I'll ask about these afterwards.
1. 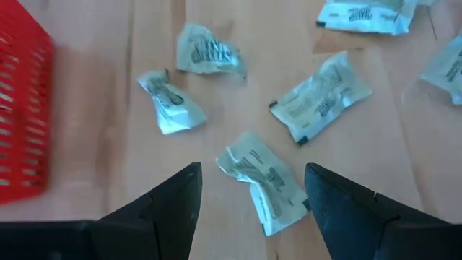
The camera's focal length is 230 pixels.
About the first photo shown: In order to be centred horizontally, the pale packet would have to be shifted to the left.
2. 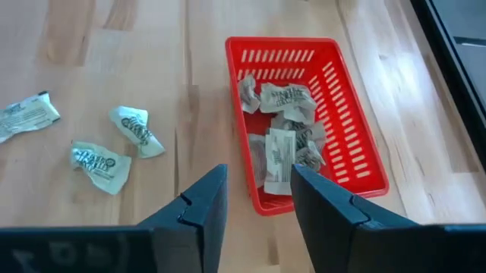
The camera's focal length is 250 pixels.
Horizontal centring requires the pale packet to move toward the right.
